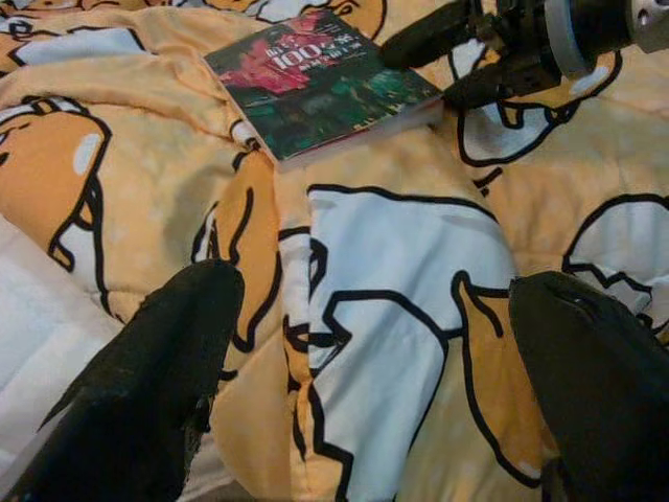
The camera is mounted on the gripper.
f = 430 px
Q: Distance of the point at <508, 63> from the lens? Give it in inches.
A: 11.0 in
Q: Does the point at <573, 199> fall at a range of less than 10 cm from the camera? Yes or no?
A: No
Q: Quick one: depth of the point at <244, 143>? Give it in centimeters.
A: 33.9 cm
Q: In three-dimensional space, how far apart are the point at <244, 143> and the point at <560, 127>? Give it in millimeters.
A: 246 mm
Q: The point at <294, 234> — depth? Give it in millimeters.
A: 258 mm
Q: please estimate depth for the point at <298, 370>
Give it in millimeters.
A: 230 mm
